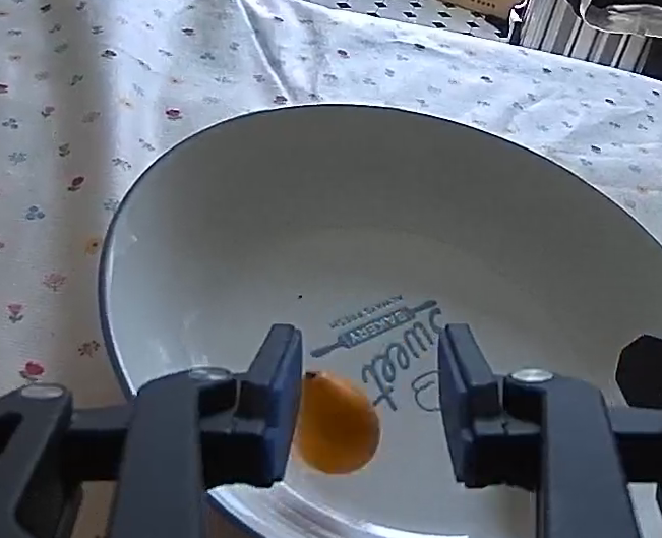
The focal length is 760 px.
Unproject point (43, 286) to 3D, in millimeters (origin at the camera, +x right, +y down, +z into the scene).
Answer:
(-98, 8, 244)

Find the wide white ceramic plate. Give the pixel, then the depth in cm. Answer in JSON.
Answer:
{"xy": [222, 218], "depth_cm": 25.9}

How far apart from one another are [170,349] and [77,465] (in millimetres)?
124

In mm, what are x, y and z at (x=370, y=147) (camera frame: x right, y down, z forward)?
(16, -48, 295)

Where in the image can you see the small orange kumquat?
[339,436]

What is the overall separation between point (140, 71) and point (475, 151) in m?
0.16

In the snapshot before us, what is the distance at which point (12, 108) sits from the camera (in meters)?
0.31

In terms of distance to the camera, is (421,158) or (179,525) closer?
(179,525)

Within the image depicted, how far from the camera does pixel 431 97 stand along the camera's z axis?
40.1 cm

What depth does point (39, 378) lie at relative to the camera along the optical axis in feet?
0.72

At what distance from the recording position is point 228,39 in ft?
1.30

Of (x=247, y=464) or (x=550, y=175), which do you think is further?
(x=550, y=175)

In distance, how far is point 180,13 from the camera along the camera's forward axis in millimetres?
407

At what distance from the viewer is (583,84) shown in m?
0.46

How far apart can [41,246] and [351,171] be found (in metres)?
0.12

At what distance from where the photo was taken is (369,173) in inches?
11.55

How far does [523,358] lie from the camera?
0.868 feet

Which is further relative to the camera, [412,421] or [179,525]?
[412,421]

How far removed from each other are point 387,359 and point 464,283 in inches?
2.05
